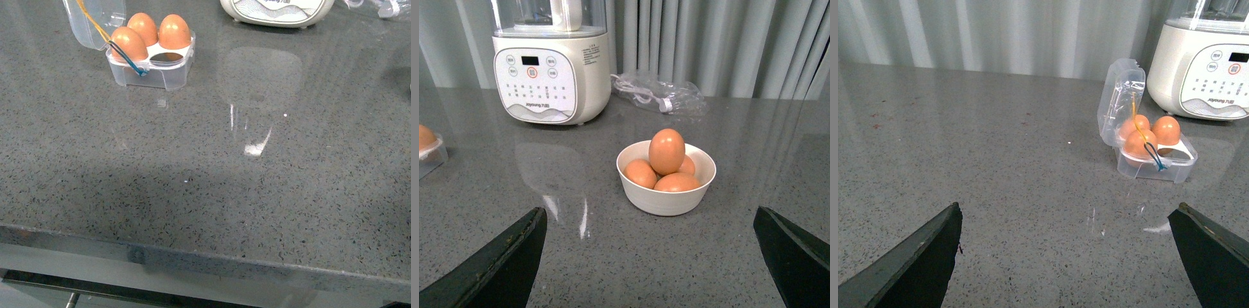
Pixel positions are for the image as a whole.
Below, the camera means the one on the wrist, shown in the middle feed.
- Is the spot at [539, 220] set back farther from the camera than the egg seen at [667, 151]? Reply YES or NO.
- NO
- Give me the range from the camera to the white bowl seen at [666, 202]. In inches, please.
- Approximately 10.8 inches
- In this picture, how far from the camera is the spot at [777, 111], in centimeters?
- Approximately 60.5 centimeters
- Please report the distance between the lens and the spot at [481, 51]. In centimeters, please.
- Approximately 70.3 centimeters
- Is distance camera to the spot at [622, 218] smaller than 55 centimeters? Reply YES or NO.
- YES
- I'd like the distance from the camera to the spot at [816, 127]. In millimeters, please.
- Approximately 525 millimeters
